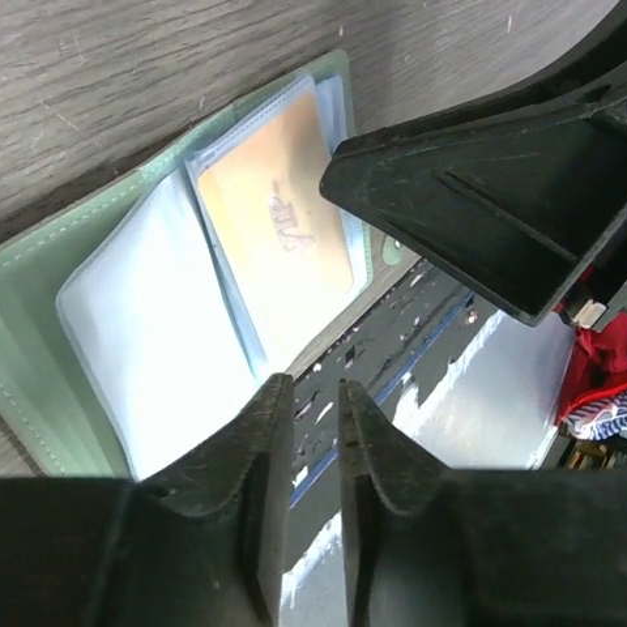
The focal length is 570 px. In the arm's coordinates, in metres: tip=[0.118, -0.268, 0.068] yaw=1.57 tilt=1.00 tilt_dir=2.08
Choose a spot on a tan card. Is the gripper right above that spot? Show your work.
Tan card: at (273, 218)
Spot straight below the gripper: (174, 329)
Error right in the picture ≈ 0.046 m
Error up in the picture ≈ 0.026 m
Picture right, in the arm's axes = (cos(yaw), sin(yaw)) = (cos(1.57), sin(1.57)) = (0.001, 1.000)
Picture up, in the arm's axes = (-sin(yaw), cos(yaw)) = (-1.000, 0.001)
Move = error right * picture right + error up * picture up = 0.046 * (0.001, 1.000) + 0.026 * (-1.000, 0.001) = (-0.026, 0.046) m
Goal = tip + move = (0.118, -0.268) + (-0.026, 0.046) = (0.092, -0.222) m
Distance to move = sqrt((-0.026)^2 + 0.046^2) = 0.053 m
Lined up (within 0.02 m)? 0.053 >= 0.02, so no
